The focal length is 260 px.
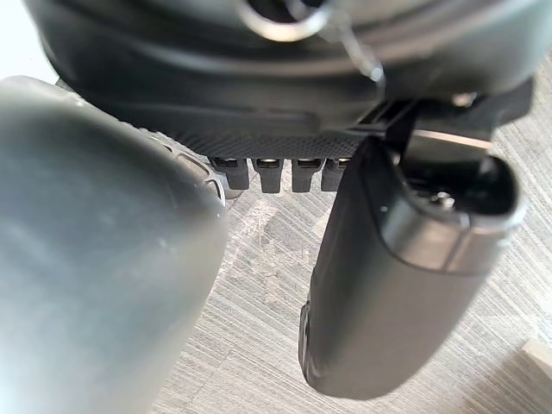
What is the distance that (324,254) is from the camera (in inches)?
2.91

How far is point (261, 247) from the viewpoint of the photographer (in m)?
0.647

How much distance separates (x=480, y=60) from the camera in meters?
0.038

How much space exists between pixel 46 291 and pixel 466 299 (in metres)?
0.114

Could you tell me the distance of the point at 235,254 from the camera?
2.087 feet

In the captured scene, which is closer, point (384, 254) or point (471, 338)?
point (384, 254)

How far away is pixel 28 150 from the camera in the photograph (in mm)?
90

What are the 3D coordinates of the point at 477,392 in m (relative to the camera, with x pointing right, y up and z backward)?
(0.704, -0.640, -0.944)

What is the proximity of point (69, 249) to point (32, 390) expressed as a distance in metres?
0.043

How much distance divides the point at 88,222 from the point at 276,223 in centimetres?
54.5

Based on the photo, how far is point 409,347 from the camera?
0.208ft

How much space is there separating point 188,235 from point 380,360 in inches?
3.78

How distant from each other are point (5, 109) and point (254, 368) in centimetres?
78.5

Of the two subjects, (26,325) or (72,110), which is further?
(72,110)

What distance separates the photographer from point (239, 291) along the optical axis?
661 mm

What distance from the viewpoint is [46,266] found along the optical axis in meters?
0.079

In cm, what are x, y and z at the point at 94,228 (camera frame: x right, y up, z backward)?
(-7.4, -0.3, -9.8)

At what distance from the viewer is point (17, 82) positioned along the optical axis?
0.107 meters

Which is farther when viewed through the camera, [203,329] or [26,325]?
[203,329]

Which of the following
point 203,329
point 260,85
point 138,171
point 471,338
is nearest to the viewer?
point 260,85

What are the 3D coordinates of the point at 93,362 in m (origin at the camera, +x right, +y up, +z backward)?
(-0.069, -0.051, -0.091)

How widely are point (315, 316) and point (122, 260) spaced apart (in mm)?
77

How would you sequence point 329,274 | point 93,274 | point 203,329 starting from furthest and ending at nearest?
point 203,329, point 93,274, point 329,274
